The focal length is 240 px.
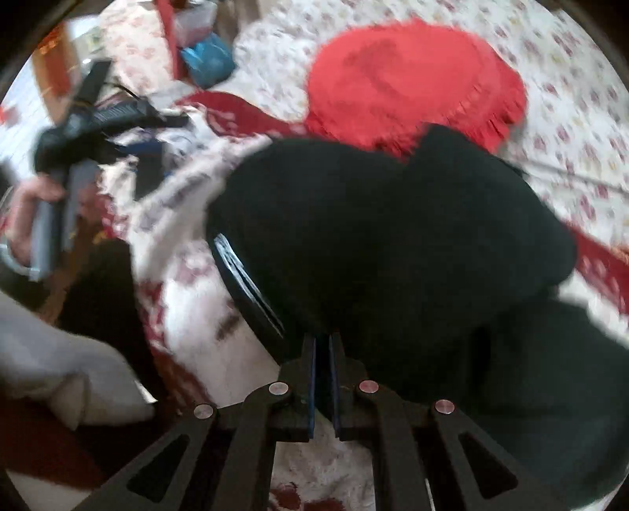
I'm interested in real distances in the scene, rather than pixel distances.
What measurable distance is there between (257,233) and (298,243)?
4.1cm

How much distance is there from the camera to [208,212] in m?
0.24

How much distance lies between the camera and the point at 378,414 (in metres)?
0.06

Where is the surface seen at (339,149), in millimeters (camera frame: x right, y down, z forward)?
(23, -126, 212)

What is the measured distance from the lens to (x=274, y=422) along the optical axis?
0.07 m

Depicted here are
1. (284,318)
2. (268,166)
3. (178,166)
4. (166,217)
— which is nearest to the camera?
(284,318)

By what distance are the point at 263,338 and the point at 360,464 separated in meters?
0.11

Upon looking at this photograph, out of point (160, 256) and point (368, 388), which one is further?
point (160, 256)

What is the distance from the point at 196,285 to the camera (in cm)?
21.4

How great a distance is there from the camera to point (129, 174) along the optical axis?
1.309ft

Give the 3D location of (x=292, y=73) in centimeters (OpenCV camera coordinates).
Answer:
(-6.5, -55.6, 47.9)

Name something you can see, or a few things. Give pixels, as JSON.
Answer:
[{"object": "pants", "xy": [393, 235]}]

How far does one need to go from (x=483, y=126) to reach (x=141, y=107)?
412 mm

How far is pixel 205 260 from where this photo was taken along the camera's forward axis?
226mm

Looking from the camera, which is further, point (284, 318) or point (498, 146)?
point (498, 146)

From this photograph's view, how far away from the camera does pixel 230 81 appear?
25.83 inches

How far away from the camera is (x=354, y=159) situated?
7.74 inches

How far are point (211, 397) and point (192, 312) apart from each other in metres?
0.08
